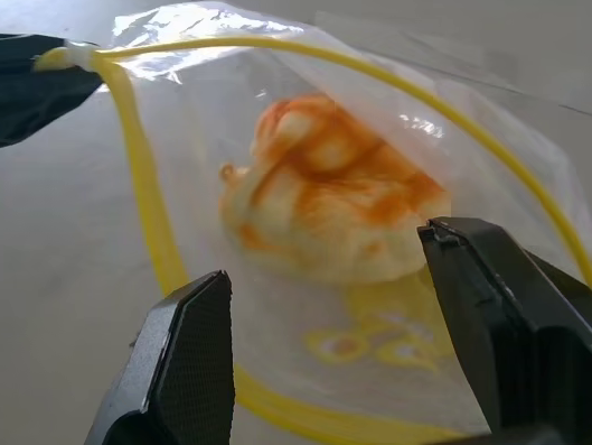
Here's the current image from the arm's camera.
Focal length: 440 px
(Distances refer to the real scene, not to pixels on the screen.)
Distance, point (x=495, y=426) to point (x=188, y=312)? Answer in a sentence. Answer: The direct distance between point (x=495, y=426) and point (x=188, y=312) works out to 5.3 centimeters.
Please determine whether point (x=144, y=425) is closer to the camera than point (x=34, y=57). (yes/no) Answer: yes
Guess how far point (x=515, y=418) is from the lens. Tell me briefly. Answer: The distance between the lens and point (x=515, y=418) is 6.5 centimeters.
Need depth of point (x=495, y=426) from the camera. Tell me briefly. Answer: Judging by eye, point (x=495, y=426) is 6.8 centimeters from the camera.
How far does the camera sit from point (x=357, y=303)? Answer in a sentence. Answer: The estimated depth of point (x=357, y=303) from the camera is 19.5 centimeters.
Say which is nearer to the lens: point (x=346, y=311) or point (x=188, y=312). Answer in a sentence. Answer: Of the two, point (x=346, y=311) and point (x=188, y=312), the one nearest the camera is point (x=188, y=312).
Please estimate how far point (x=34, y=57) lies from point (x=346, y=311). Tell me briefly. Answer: The straight-line distance between point (x=34, y=57) and point (x=346, y=311) is 15.2 centimeters.
